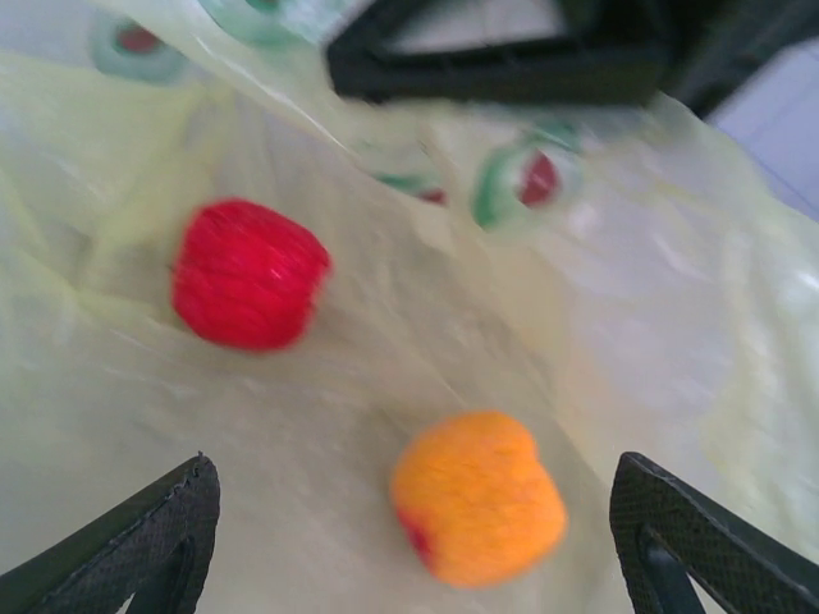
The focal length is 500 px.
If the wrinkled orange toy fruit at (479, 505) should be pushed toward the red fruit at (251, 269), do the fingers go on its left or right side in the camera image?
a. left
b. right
b. right
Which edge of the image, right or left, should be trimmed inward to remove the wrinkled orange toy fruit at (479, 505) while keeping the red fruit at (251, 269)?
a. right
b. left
a. right
